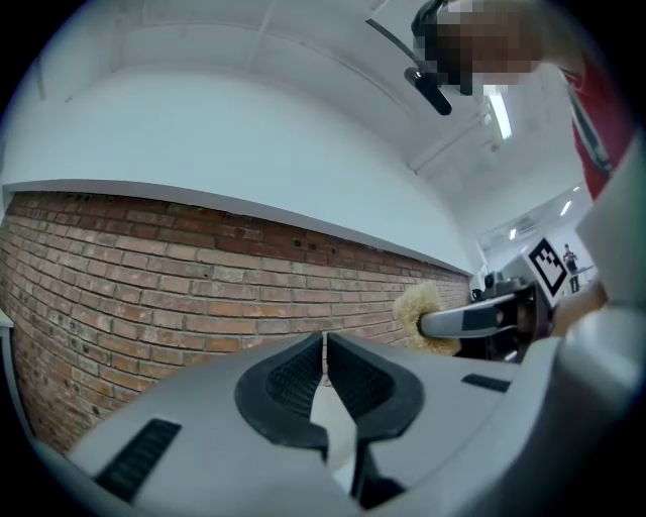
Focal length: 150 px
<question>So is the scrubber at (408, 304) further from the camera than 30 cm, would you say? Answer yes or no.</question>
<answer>No</answer>
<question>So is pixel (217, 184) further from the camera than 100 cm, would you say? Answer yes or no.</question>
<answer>No</answer>
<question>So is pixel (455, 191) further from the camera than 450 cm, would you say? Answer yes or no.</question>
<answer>No</answer>
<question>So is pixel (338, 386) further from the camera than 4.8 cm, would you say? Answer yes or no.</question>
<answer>Yes</answer>
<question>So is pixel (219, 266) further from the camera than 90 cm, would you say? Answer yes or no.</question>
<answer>No</answer>
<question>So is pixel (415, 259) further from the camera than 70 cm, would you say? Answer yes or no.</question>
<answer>Yes</answer>
